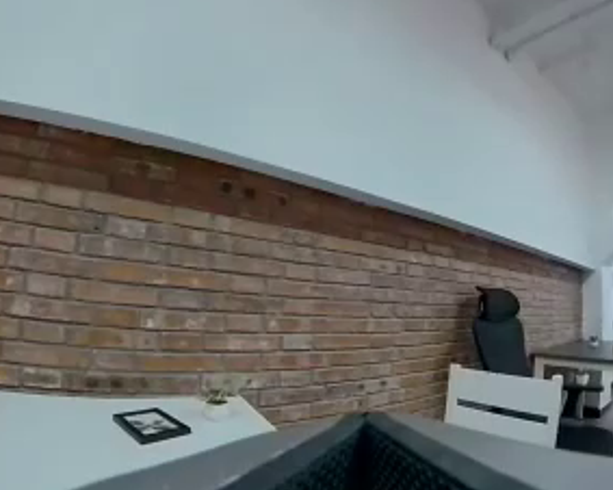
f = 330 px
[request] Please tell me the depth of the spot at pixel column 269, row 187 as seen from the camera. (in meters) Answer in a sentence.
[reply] From the viewpoint of this photo, the spot at pixel column 269, row 187 is 1.068 m away.
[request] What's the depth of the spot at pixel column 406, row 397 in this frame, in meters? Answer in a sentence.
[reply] The distance from the camera to the spot at pixel column 406, row 397 is 1.232 m.
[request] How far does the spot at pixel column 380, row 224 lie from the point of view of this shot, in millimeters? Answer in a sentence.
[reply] The z-distance from the camera to the spot at pixel column 380, row 224 is 1271 mm.
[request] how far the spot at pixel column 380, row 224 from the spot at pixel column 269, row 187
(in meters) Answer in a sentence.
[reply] Between the spot at pixel column 380, row 224 and the spot at pixel column 269, row 187, the distance is 0.473 m.
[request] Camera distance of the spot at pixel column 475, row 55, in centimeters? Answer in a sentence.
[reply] In this image, the depth of the spot at pixel column 475, row 55 is roughly 159.7 cm.
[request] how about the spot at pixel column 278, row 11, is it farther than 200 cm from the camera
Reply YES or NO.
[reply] NO
